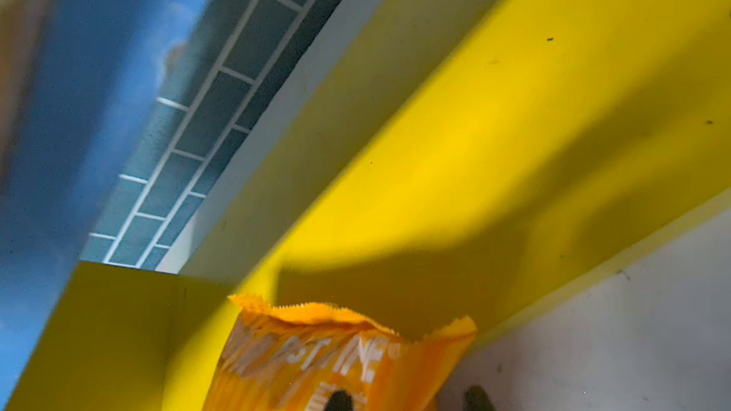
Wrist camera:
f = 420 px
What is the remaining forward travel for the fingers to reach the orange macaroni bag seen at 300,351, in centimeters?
Around 5.5 cm forward.
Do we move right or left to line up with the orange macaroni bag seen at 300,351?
left
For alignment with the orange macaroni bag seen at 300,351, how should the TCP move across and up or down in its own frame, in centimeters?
You'd move 3.7 cm left and 4.7 cm down.
